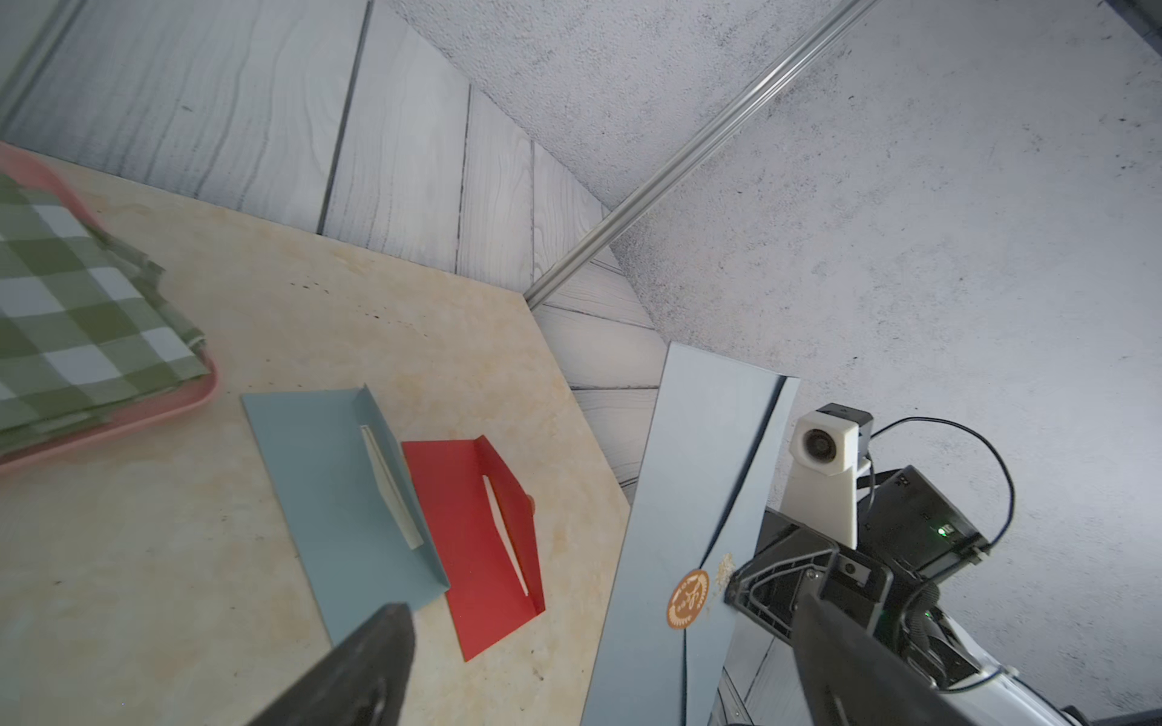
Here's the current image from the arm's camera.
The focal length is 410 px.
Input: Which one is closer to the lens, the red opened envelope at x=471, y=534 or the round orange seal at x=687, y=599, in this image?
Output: Should be the round orange seal.
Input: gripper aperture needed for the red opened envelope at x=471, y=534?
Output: The red opened envelope at x=471, y=534: about 0.11 m.
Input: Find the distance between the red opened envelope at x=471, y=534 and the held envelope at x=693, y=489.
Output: It's about 0.36 m.
